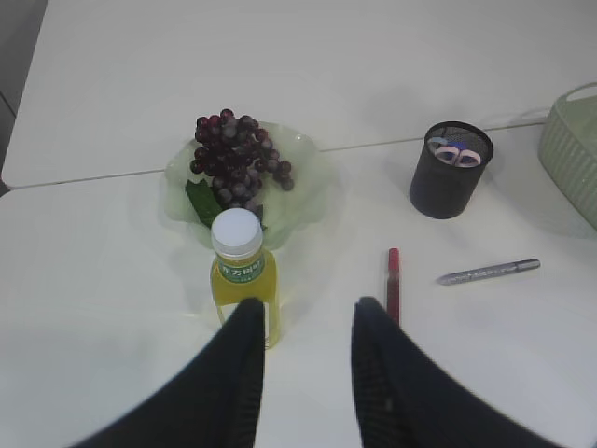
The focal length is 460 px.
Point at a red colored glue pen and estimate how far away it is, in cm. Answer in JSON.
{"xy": [393, 302], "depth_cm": 54.0}
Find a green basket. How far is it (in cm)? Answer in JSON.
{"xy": [569, 139], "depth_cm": 60.4}
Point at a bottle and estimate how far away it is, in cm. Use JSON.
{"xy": [243, 268], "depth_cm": 38.0}
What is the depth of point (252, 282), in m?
0.401
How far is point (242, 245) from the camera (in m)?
0.358
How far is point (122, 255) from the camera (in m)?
0.585
